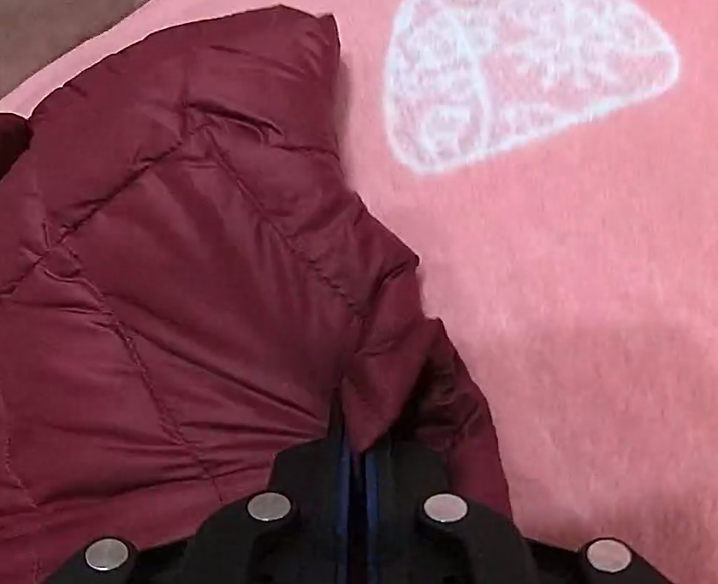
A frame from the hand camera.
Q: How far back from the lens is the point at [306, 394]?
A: 0.121 meters.
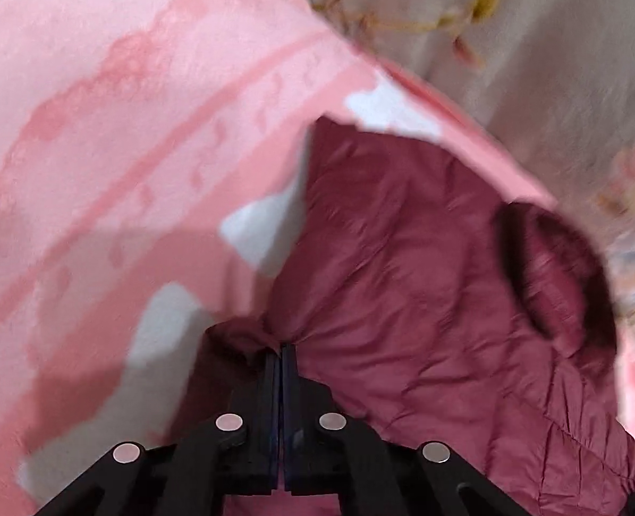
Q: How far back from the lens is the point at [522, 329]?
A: 0.207 meters.
